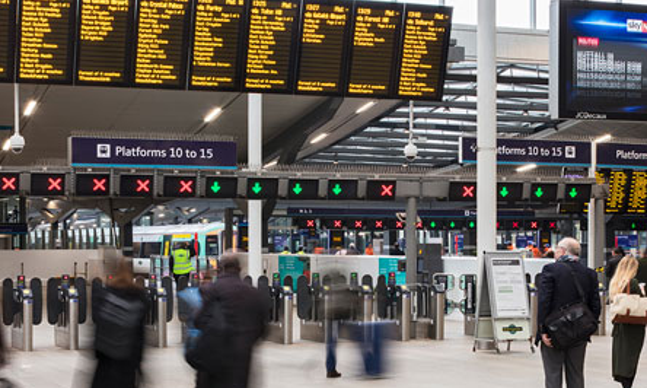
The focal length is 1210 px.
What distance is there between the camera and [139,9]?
56.7 ft

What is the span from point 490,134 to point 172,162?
584cm

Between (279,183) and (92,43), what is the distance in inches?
214

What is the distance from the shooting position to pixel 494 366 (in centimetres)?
1521

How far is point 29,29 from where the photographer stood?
55.1 feet

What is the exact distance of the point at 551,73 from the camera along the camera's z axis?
50.7ft

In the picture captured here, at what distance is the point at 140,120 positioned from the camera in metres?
33.2

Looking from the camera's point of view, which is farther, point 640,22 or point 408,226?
point 408,226

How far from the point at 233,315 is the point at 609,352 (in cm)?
1034

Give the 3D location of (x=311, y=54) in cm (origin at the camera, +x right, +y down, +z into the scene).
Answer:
(-19, -210, 1816)

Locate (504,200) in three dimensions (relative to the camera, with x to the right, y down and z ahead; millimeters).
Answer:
(3293, 117, 22067)

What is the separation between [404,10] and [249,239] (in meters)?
8.74

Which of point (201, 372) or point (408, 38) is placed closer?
point (201, 372)

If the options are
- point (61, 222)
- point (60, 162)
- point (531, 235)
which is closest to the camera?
point (60, 162)

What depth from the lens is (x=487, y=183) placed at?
17.3 meters

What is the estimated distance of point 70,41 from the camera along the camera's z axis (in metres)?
17.0

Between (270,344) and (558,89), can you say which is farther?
(270,344)

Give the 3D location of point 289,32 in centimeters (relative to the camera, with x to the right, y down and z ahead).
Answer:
(-51, -241, 1806)

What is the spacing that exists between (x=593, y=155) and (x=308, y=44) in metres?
8.42

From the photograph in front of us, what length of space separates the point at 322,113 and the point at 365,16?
609 inches

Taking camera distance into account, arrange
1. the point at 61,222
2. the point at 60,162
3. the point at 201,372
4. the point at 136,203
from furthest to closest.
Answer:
the point at 61,222 → the point at 60,162 → the point at 136,203 → the point at 201,372

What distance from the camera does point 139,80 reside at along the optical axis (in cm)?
1733

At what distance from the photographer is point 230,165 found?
20972mm
